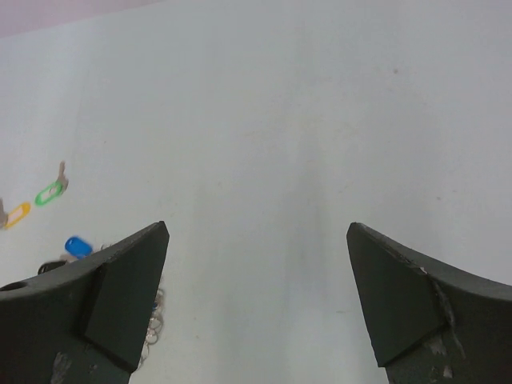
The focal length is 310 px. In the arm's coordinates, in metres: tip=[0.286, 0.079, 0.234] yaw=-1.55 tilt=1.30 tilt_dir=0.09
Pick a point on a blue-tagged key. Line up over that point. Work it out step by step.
Blue-tagged key: pixel (77, 247)
Spot straight below the gripper: (308, 285)
Error right in the picture ≈ -0.315 m
Error up in the picture ≈ 0.059 m
Picture right, in the arm's axes = (cos(yaw), sin(yaw)) = (cos(-1.55), sin(-1.55)) = (0.021, -1.000)
Picture up, in the arm's axes = (-sin(yaw), cos(yaw)) = (1.000, 0.021)
Move = error right × picture right + error up × picture up = -0.315 × (0.021, -1.000) + 0.059 × (1.000, 0.021) = (0.052, 0.316) m
Goal = tip + move = (0.286, 0.079) + (0.052, 0.316) = (0.338, 0.395) m
Length of the move = √(0.052² + 0.316²) = 0.320 m
Lined up already (within 0.02 m)? 0.320 ≥ 0.02, so no
